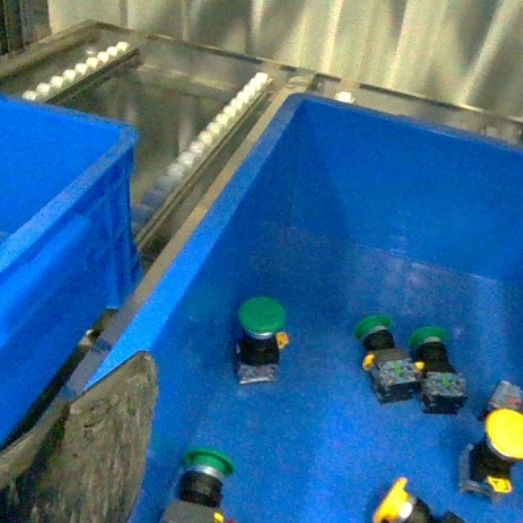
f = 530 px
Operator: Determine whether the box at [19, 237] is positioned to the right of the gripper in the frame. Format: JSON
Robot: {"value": false}
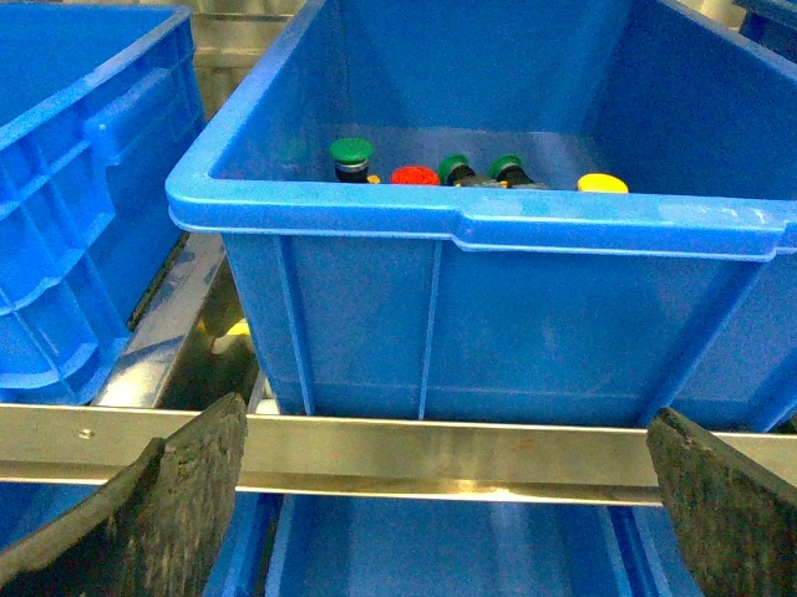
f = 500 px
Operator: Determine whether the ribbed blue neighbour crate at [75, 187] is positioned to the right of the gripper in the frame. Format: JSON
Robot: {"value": false}
